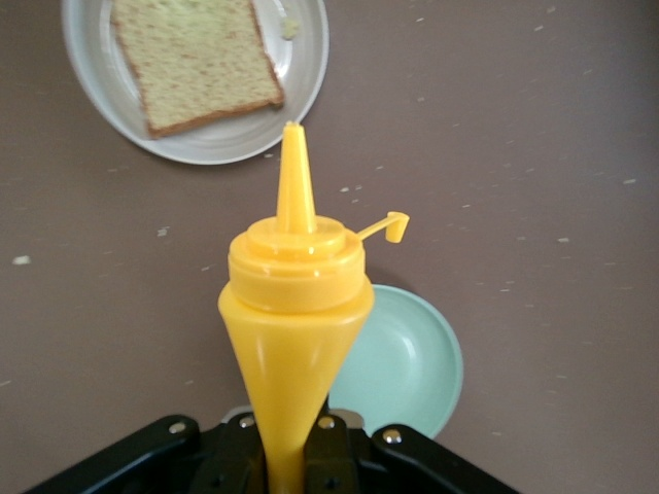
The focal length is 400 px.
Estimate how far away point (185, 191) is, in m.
0.358
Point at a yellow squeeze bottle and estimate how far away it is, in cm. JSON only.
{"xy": [296, 298], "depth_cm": 9.3}
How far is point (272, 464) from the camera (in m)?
0.105
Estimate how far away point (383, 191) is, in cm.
37.6
